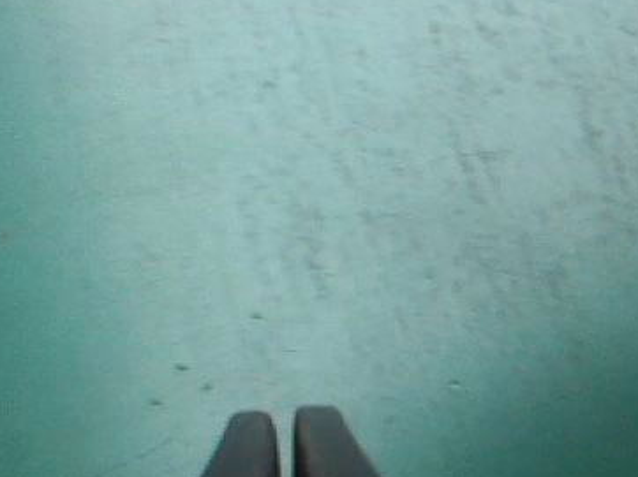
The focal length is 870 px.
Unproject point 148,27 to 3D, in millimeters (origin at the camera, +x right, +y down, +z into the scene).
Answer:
(-66, -82, 335)

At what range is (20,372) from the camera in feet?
0.89

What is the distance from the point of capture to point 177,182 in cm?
30.7

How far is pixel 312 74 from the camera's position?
1.096ft

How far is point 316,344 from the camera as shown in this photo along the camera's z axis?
0.941 feet

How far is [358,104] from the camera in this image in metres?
0.33

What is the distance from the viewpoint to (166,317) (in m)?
0.28

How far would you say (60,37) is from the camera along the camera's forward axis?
12.94 inches

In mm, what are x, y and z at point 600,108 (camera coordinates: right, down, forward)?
(108, -50, 344)

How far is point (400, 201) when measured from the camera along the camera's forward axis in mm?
314

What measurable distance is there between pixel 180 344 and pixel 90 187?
66 mm

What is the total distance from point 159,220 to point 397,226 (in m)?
0.08

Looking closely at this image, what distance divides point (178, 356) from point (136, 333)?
0.052 ft

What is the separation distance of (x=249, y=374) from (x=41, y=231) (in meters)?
0.09

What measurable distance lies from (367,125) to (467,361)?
95 millimetres

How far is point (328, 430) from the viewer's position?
108mm

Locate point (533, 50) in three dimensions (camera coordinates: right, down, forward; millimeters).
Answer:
(84, -75, 352)

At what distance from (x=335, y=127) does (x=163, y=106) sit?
64mm
